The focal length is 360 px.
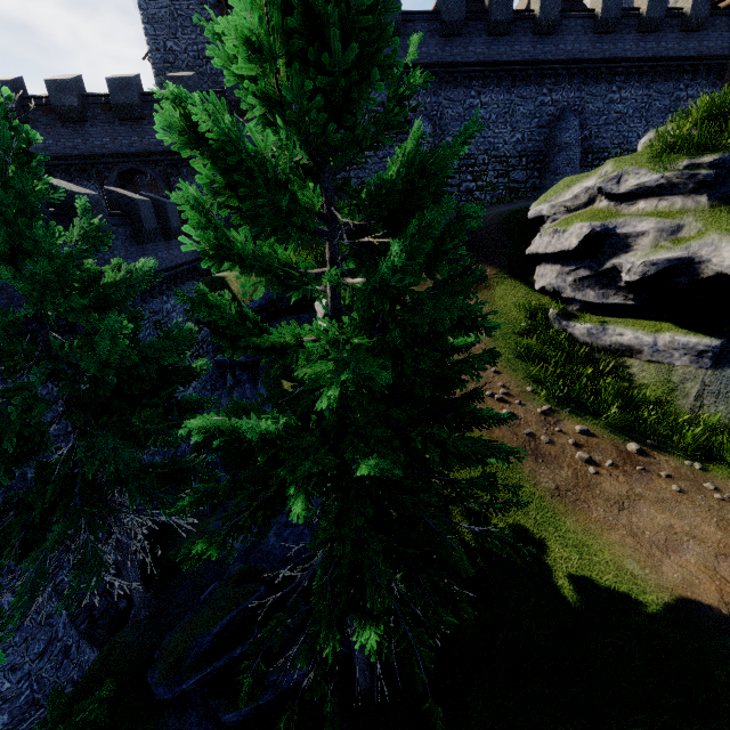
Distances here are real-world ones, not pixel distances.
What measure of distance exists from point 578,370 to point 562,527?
6.43m

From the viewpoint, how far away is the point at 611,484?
29.0 ft

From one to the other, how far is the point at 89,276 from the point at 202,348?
1737cm

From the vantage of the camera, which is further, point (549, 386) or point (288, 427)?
point (549, 386)

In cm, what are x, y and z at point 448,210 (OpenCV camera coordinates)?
(73, -134, 317)

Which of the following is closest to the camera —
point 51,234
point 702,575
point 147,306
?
point 51,234

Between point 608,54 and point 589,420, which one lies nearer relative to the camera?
point 589,420

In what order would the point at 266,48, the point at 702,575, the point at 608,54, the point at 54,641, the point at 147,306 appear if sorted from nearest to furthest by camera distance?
the point at 266,48
the point at 702,575
the point at 54,641
the point at 147,306
the point at 608,54

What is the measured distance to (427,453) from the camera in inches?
204

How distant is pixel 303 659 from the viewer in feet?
15.4

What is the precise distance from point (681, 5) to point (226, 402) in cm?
3736

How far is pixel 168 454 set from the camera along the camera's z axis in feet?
56.7

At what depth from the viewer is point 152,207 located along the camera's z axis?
16.4m

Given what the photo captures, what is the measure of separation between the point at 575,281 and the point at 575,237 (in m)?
1.51

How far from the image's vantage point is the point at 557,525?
796cm

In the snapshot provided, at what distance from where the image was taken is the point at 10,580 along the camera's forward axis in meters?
8.95

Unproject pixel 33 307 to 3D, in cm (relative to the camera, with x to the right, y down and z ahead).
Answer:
(-567, -99, 625)

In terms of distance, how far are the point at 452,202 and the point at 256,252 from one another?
2.14m

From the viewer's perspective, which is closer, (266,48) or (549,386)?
(266,48)

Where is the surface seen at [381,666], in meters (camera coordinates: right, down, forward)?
(0.35, 6.33, 7.66)

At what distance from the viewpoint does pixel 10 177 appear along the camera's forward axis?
537 centimetres

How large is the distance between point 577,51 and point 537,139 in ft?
16.8

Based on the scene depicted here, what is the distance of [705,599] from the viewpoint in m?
6.37
